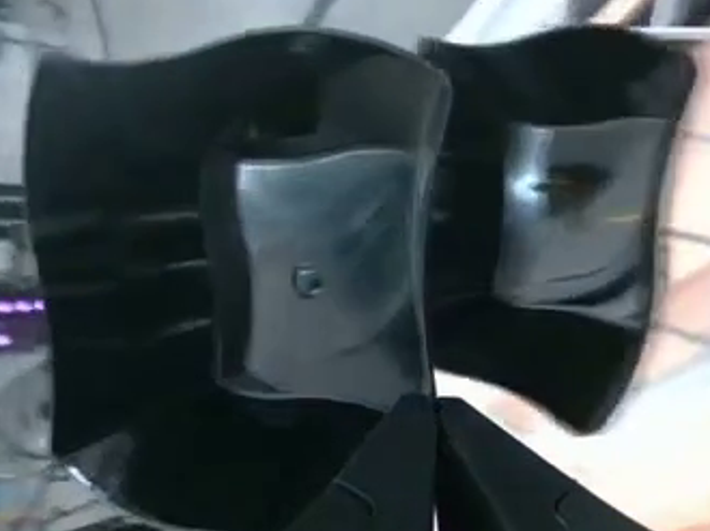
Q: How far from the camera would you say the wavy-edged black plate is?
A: ~13.6 cm
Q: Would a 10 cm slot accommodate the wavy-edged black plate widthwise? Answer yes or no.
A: yes
